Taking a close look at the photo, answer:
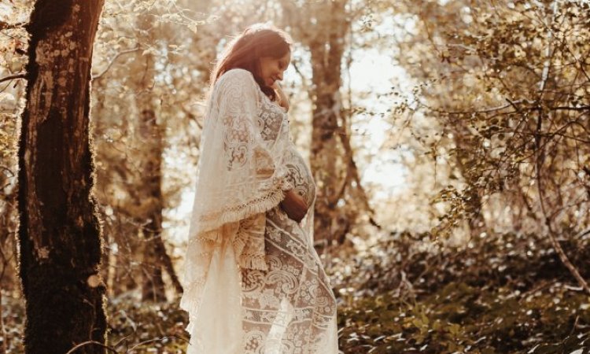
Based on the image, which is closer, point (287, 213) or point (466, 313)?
point (287, 213)

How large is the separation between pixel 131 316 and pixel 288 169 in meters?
5.71

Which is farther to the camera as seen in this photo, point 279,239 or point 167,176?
point 167,176

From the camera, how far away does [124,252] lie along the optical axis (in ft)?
21.5

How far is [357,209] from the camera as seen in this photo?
11.5m

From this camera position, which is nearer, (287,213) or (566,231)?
(287,213)

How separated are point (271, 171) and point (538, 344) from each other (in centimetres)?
216

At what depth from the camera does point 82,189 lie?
3.15 meters

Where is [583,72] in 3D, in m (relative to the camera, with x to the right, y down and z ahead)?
(1.77, -0.64, 4.36)

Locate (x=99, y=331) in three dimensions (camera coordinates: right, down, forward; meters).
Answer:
(-0.90, 0.71, 3.27)

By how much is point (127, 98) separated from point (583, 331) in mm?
5182

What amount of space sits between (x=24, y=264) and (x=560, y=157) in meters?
5.08

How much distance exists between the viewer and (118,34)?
201 inches

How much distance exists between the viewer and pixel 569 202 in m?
6.12

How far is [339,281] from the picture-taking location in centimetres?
895

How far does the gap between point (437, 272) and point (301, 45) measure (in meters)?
5.38

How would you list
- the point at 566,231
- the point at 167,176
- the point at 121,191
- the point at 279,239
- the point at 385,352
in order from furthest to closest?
1. the point at 167,176
2. the point at 121,191
3. the point at 566,231
4. the point at 385,352
5. the point at 279,239

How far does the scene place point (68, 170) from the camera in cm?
308

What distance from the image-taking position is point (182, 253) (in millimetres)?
16531

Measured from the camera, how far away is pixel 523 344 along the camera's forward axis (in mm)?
4766

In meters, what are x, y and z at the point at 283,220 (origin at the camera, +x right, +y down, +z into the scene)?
(-0.05, 0.20, 3.25)

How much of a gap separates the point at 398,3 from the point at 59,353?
6383 mm

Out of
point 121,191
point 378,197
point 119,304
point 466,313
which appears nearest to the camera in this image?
point 466,313
